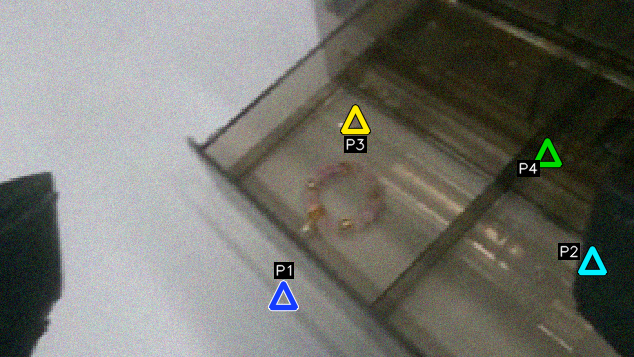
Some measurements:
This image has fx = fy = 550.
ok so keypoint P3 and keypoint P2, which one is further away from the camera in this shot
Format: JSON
{"result": "keypoint P3"}
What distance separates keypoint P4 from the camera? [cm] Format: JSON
{"result_cm": 18.7}
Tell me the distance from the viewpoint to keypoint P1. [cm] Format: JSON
{"result_cm": 17.8}
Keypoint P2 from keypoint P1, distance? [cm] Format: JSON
{"result_cm": 10.8}
